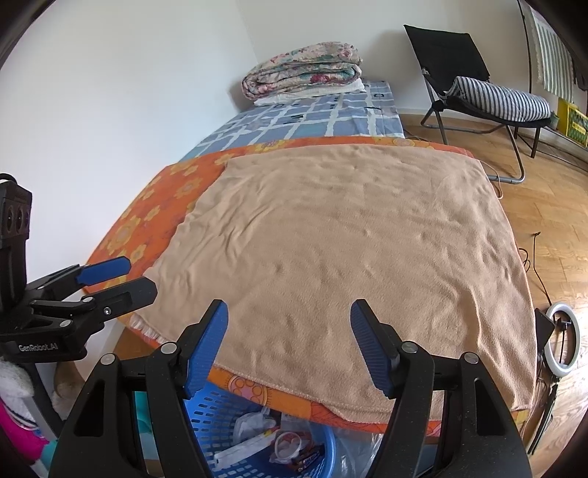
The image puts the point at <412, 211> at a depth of 0.32 m.
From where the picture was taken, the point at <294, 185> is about 0.44 m away.
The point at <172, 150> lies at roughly 0.94 m from the camera.
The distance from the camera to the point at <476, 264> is 0.24 m.
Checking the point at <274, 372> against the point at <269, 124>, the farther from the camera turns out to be the point at <269, 124>.
